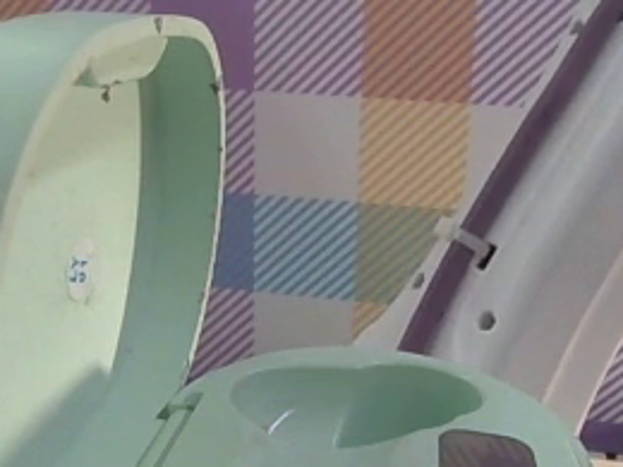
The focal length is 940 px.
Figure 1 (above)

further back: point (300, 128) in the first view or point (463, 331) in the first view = Point (300, 128) in the first view.
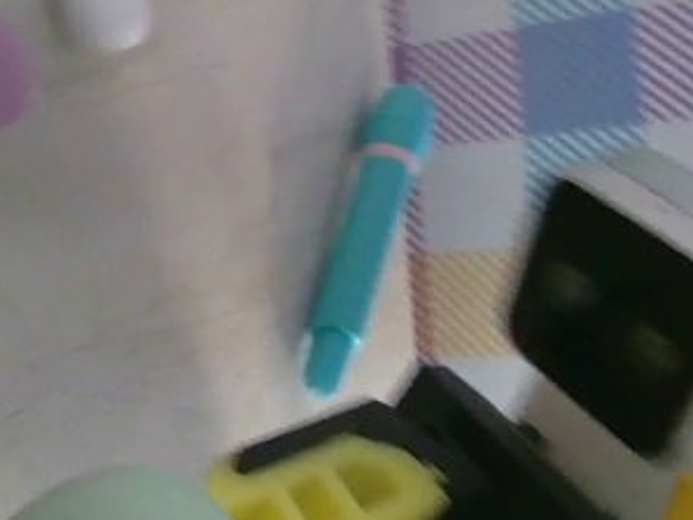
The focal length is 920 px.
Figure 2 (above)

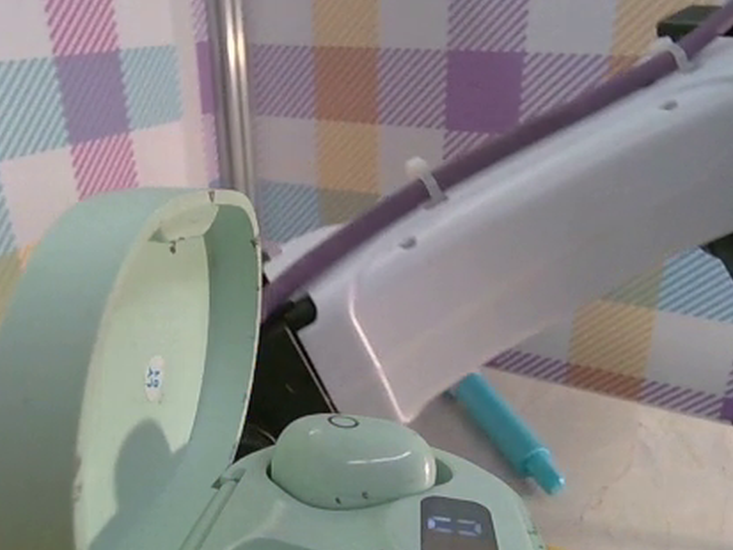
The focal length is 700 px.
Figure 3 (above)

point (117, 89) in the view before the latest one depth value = 15.3 inches.
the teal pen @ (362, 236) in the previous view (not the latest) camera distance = 22.6 inches.
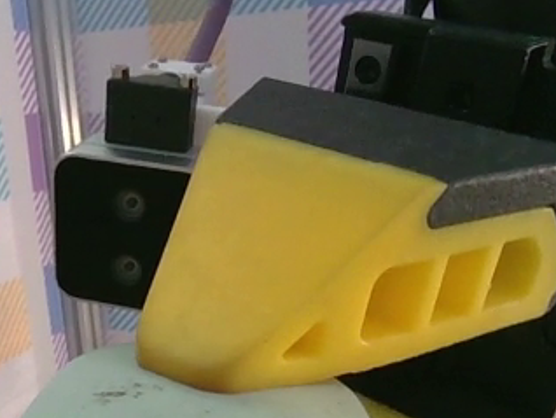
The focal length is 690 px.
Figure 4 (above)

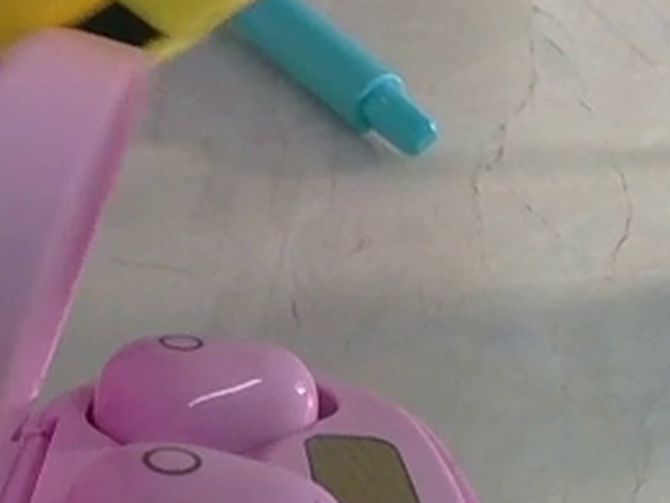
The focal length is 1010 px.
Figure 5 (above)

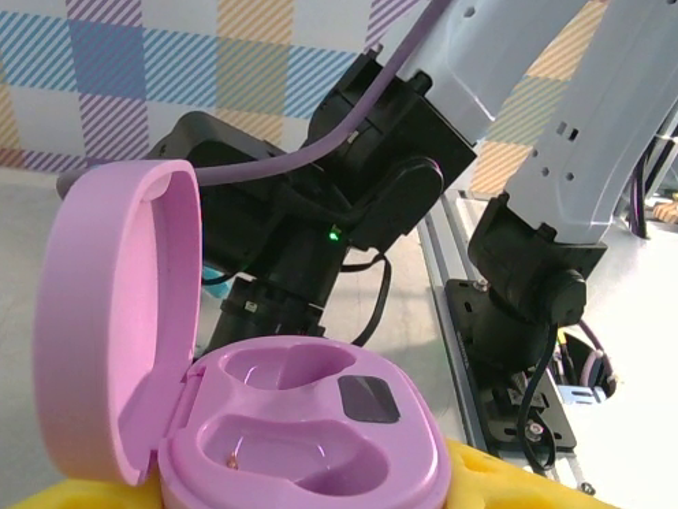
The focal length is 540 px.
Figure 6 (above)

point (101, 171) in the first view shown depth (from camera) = 3.4 inches.
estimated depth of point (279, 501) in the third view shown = 3.1 inches.
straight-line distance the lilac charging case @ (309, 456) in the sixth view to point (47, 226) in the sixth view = 22.4 inches.
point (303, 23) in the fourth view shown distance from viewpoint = 27.1 inches.
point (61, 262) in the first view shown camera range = 3.2 inches.
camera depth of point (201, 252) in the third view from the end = 3.4 inches.
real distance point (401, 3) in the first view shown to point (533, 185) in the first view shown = 19.1 inches.
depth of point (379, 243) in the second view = 22.6 inches.
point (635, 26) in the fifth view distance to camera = 22.8 inches.
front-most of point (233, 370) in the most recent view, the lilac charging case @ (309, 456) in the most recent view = The lilac charging case @ (309, 456) in the most recent view.
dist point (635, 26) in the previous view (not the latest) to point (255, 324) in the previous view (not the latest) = 12.1 inches.
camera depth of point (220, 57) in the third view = 35.9 inches.
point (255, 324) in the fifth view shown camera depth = 15.9 inches.
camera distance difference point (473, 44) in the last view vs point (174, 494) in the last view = 7.8 inches.
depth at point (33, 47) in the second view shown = 13.4 inches.
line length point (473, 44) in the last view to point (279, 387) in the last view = 8.5 inches.
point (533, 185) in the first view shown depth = 10.7 inches.
